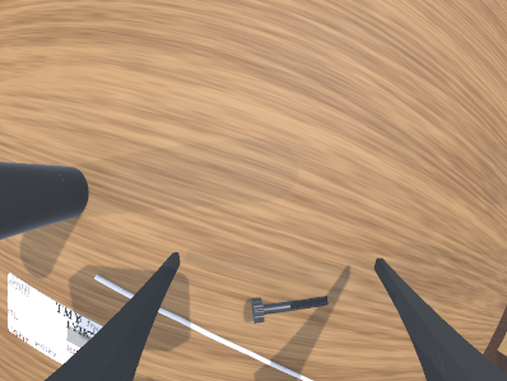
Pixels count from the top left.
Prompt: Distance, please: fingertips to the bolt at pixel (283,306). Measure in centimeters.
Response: 2.7

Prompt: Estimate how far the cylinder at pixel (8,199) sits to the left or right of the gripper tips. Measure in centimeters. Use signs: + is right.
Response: -9.4

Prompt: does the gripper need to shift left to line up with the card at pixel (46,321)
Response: yes

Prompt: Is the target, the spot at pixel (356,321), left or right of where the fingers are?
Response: right

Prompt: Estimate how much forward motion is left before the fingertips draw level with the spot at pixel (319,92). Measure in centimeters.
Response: 4.0

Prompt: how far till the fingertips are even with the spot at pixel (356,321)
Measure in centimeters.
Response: 0.8

